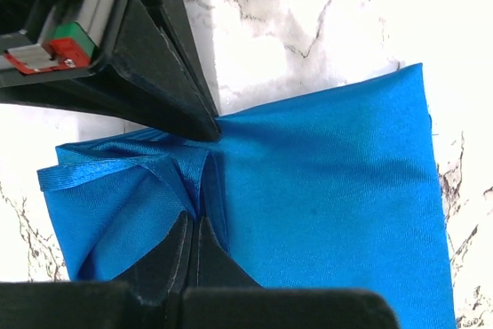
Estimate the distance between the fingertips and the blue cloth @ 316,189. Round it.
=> about 6 cm
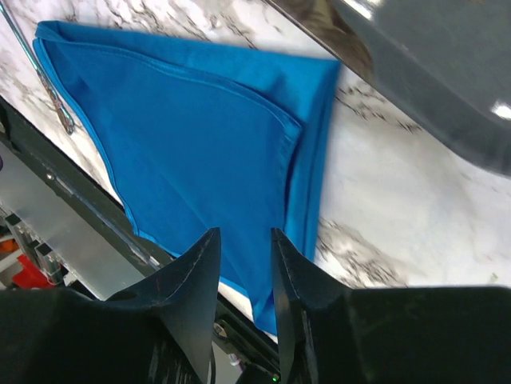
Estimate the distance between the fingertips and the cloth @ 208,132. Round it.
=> about 9 cm
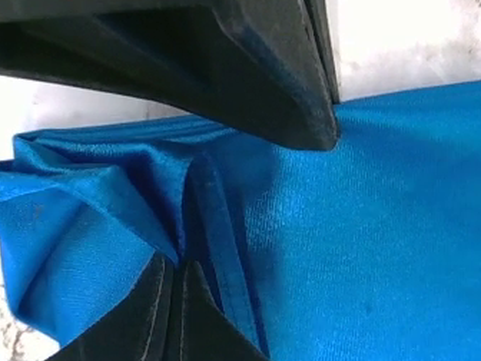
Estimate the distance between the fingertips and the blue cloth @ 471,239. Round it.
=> about 8 cm
